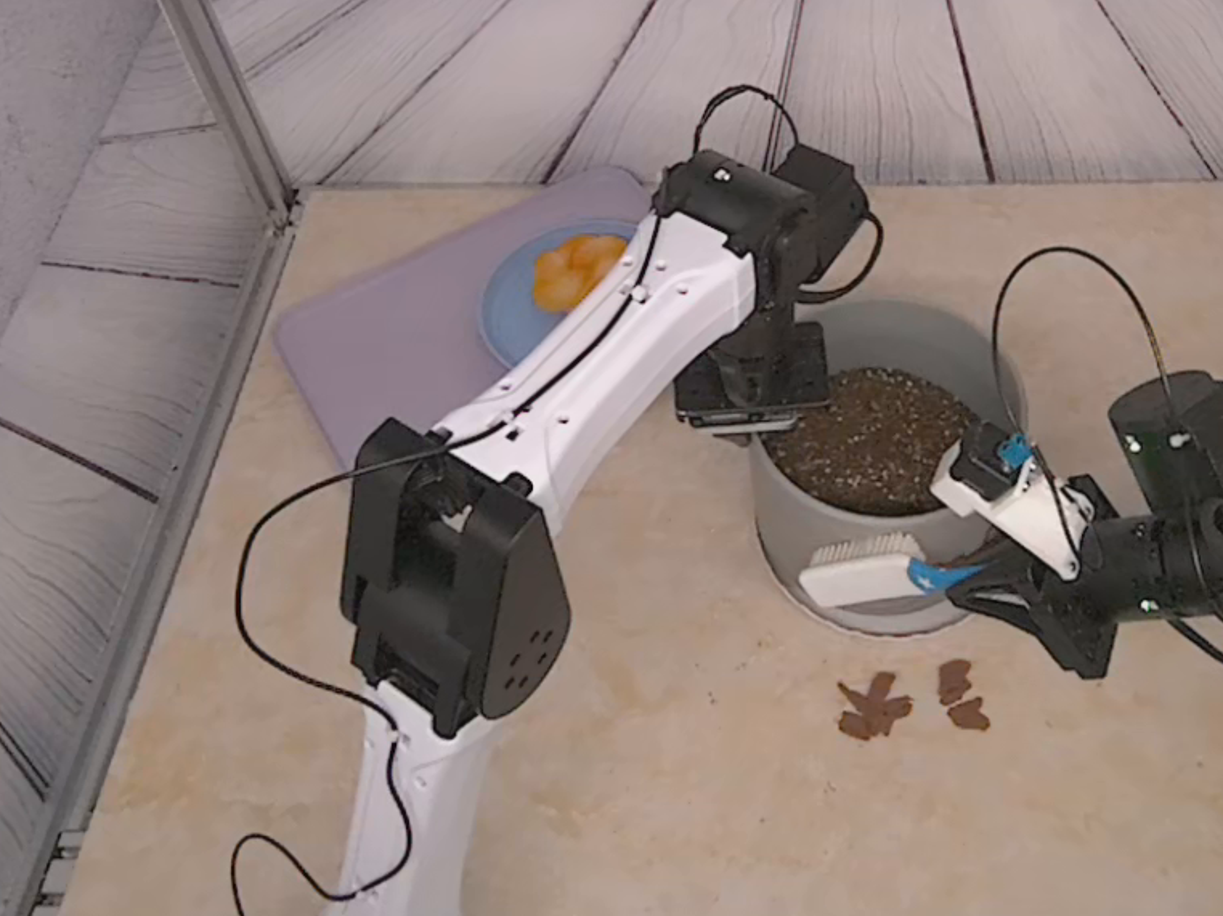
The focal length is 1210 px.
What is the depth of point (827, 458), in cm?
92.4
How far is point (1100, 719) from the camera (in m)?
0.88
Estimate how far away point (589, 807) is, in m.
0.85
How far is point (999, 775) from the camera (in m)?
0.86
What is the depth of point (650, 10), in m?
1.11
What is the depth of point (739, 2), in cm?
110.5
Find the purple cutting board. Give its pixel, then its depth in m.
(377, 347), 1.124 m
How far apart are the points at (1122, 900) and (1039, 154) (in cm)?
69.9
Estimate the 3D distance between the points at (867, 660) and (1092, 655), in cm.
27.8
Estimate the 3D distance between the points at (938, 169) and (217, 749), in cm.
82.2
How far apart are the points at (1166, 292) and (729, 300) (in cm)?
65.9
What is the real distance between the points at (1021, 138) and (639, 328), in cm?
73.1
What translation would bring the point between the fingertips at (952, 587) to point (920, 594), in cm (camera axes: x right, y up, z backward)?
-1.8, -0.8, -1.7
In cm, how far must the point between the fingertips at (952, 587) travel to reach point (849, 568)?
8.5
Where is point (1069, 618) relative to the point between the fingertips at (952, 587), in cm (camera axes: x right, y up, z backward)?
5.1, 0.7, 9.3
